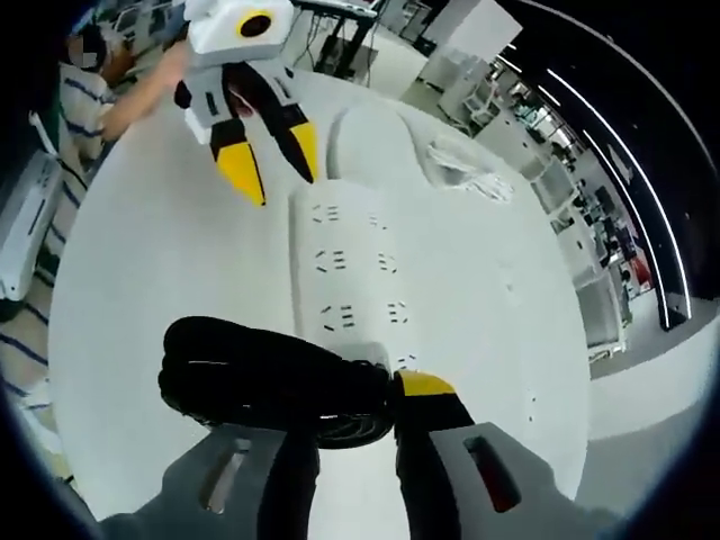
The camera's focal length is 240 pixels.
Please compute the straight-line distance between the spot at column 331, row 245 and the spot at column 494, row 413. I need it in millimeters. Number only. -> 288
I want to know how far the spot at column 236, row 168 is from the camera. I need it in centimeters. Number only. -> 12.5
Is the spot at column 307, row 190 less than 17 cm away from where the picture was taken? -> No.
